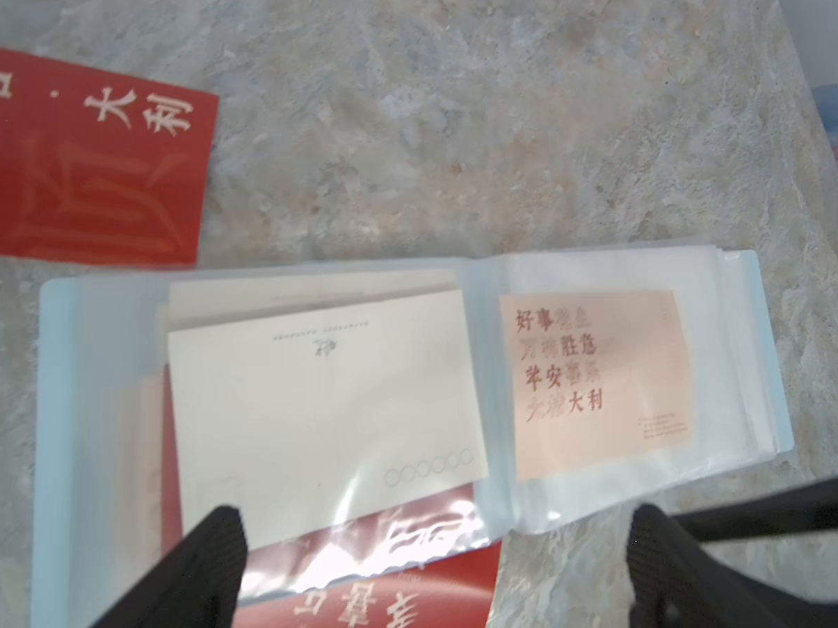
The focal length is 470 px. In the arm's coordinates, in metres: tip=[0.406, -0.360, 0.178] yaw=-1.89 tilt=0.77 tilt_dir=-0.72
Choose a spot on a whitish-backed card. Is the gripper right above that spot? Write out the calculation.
Whitish-backed card: pixel (322, 409)
Spot straight below the gripper: (336, 438)
Offset right in the image ~ -0.007 m
Offset up in the image ~ 0.012 m
Image right, in the arm's axes = (cos(yaw), sin(yaw)) = (cos(-1.89), sin(-1.89)) = (-0.314, -0.949)
Image up, in the arm's axes = (-sin(yaw), cos(yaw)) = (0.949, -0.314)
Move = offset right * image right + offset up * image up = -0.007 * (-0.314, -0.949) + 0.012 * (0.949, -0.314) = (0.014, 0.003) m
Goal = tip + move = (0.406, -0.360) + (0.014, 0.003) = (0.420, -0.357) m
Distance to move = sqrt(0.014**2 + 0.003**2) = 0.014 m
Lined up (within 0.02 m)? 0.014 < 0.02, so yes
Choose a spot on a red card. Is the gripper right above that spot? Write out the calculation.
Red card: pixel (379, 613)
Spot straight below the gripper: (336, 438)
Offset right in the image ~ 0.028 m
Offset up in the image ~ -0.082 m
Image right, in the arm's axes = (cos(yaw), sin(yaw)) = (cos(-1.89), sin(-1.89)) = (-0.314, -0.949)
Image up, in the arm's axes = (-sin(yaw), cos(yaw)) = (0.949, -0.314)
Move = offset right * image right + offset up * image up = 0.028 * (-0.314, -0.949) + (-0.082) * (0.949, -0.314) = (-0.087, -0.001) m
Goal = tip + move = (0.406, -0.360) + (-0.087, -0.001) = (0.319, -0.361) m
Distance to move = sqrt((-0.087)**2 + (-0.001)**2) = 0.087 m
Lined up (within 0.02 m)? 0.087 >= 0.02, so no
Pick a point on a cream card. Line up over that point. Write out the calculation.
Cream card: pixel (597, 382)
Spot straight below the gripper: (336, 438)
Offset right in the image ~ 0.156 m
Offset up in the image ~ 0.022 m
Image right, in the arm's axes = (cos(yaw), sin(yaw)) = (cos(-1.89), sin(-1.89)) = (-0.314, -0.949)
Image up, in the arm's axes = (-sin(yaw), cos(yaw)) = (0.949, -0.314)
Move = offset right * image right + offset up * image up = 0.156 * (-0.314, -0.949) + 0.022 * (0.949, -0.314) = (-0.028, -0.155) m
Goal = tip + move = (0.406, -0.360) + (-0.028, -0.155) = (0.378, -0.515) m
Distance to move = sqrt((-0.028)**2 + (-0.155)**2) = 0.158 m
Lined up before the move (within 0.02 m)? 0.158 >= 0.02, so no
